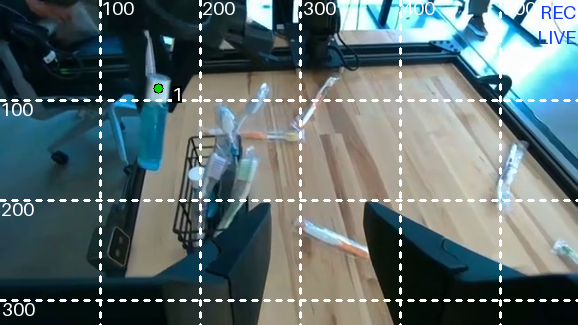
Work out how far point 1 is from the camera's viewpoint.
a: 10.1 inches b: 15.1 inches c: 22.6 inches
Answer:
a
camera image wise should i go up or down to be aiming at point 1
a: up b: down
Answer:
a
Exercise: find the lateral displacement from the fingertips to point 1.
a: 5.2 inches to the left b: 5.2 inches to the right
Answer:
a
